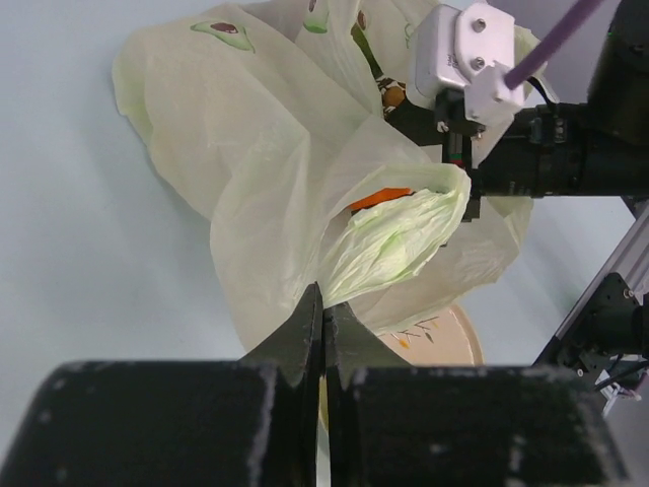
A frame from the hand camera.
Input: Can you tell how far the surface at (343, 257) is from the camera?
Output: 13.6 cm.
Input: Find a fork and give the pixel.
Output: I can't see the fork here.
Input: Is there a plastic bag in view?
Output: Yes.
